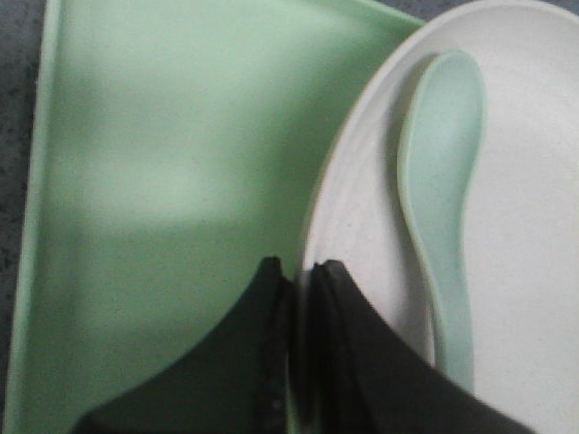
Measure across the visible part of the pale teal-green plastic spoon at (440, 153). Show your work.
Real size: about 9.1 cm
Opposite edges: (433, 326), (445, 52)
Apparent size = sqrt((445 - 433)^2 + (326 - 52)^2) = 274 px
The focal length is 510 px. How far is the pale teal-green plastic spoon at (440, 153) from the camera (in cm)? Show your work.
Distance from the camera = focal length * real size / apparent size = 510 * 9.1 / 274 = 16.9 cm
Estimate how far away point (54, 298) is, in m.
0.131
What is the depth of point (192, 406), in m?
0.062
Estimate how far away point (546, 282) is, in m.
0.205
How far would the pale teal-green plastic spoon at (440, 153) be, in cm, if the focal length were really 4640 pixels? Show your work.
Distance from the camera = focal length * real size / apparent size = 4640 * 9.1 / 274 = 154.1 cm
